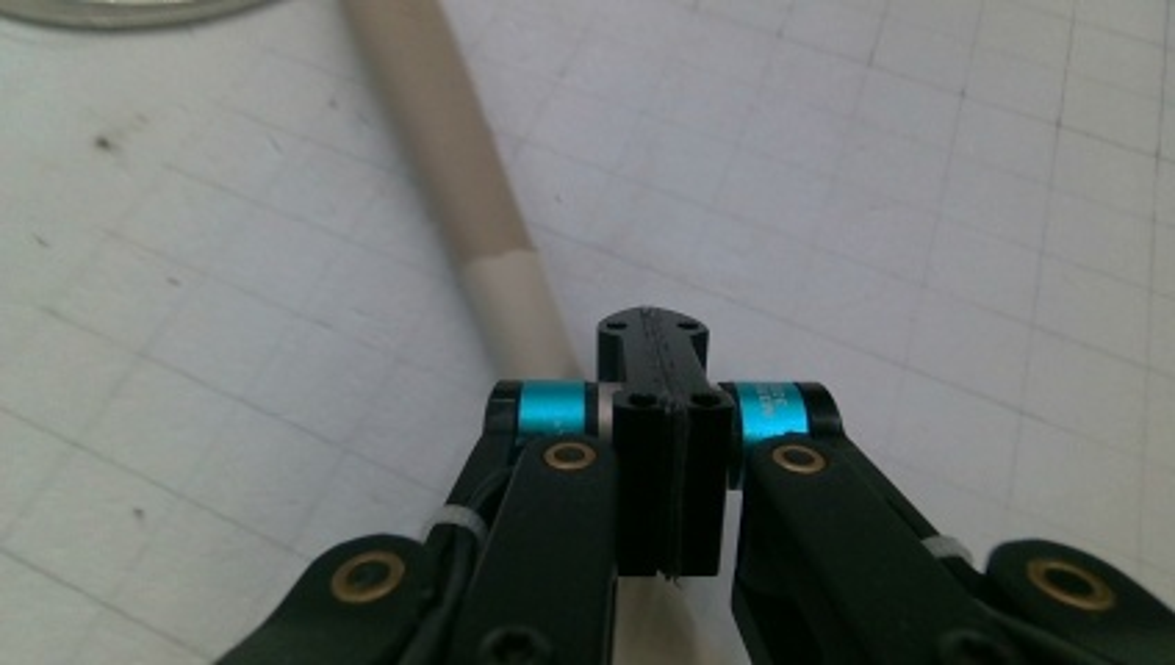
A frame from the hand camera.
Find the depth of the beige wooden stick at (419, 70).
Roughly 14.8 cm.

